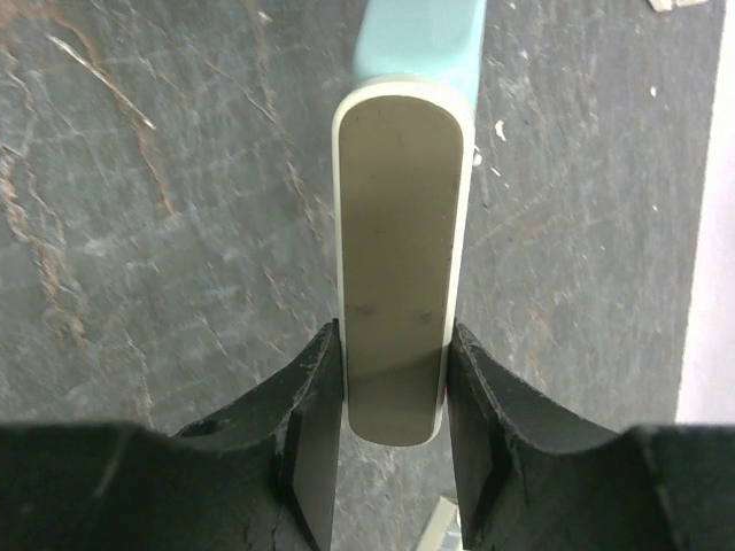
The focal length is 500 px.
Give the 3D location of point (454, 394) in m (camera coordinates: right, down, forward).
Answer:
(0.022, 0.030, 0.124)

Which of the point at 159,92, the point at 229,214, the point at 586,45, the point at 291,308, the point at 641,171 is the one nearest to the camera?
the point at 159,92

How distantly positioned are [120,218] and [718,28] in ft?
1.788

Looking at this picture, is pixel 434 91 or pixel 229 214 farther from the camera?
pixel 229 214

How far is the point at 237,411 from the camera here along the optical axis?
8.4 cm

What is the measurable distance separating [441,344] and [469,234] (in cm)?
15.0

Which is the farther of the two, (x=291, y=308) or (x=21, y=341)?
(x=291, y=308)

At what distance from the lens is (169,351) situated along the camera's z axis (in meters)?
0.174

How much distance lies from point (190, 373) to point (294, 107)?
4.12 inches

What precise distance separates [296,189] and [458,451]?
0.119 m

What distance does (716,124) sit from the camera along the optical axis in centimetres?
47.7

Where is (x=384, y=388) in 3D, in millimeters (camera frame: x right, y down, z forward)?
(5, 30, 132)

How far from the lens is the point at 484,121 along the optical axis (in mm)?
257

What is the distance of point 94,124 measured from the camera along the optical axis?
0.493 ft

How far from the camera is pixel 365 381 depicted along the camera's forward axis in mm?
132

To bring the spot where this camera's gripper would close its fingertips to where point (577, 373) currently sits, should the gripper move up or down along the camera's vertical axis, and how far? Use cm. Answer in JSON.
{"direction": "down", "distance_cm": 5.8}

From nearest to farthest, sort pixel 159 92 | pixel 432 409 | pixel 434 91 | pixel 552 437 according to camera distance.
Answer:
pixel 552 437
pixel 434 91
pixel 432 409
pixel 159 92

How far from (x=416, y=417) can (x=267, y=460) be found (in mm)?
81

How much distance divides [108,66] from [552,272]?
27.0cm

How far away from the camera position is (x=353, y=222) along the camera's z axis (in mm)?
109

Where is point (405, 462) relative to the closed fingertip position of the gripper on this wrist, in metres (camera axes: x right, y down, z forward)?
(0.012, 0.081, 0.111)

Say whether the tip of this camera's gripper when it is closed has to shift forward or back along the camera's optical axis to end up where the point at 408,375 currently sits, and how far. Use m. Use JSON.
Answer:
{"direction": "back", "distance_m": 0.020}

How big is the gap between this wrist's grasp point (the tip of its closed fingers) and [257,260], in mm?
68

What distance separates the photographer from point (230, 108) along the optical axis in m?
0.174

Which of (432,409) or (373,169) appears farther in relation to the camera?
(432,409)

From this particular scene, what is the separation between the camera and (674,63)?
0.396m

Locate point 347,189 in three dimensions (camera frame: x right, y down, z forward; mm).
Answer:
(-4, -18, 106)
